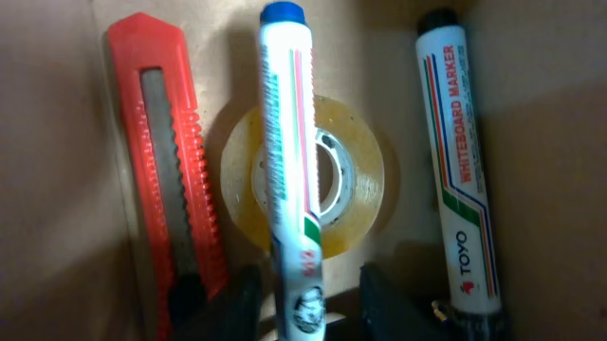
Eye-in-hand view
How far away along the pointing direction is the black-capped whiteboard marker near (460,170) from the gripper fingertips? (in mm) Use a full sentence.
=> In the pointing direction, the distance still to close between the jaws and the black-capped whiteboard marker near (460,170) is 21 mm.
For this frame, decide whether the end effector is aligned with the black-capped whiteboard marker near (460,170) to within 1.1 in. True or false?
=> False
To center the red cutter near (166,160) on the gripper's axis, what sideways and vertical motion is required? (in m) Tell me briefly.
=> Move 0.048 m left and 0.028 m up.
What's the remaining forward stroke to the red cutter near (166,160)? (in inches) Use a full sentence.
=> Along where the gripper points, the separation between its tips and the red cutter near (166,160) is 1.1 in.
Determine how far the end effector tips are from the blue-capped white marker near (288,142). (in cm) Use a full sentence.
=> The Euclidean distance from the gripper fingertips to the blue-capped white marker near (288,142) is 4.4 cm.
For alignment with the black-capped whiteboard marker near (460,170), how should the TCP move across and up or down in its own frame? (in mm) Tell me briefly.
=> The gripper should go 52 mm right and 28 mm up.
